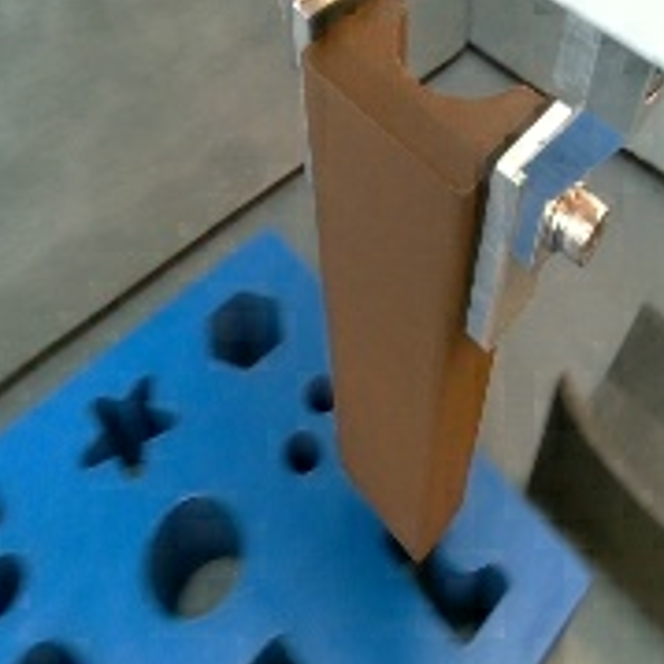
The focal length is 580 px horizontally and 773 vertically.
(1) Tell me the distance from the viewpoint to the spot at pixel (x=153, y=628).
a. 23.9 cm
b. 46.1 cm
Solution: a. 23.9 cm
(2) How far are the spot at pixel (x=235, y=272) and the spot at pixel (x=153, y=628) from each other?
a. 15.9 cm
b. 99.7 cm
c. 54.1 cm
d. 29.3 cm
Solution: a. 15.9 cm
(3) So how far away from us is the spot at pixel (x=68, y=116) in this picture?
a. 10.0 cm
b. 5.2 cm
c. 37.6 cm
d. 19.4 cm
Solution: c. 37.6 cm
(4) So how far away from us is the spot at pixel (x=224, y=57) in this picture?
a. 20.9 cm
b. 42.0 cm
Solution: b. 42.0 cm
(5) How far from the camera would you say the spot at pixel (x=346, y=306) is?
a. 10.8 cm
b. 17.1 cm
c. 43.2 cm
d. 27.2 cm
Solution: b. 17.1 cm
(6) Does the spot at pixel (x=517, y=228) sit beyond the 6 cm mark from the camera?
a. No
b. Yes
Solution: b. Yes
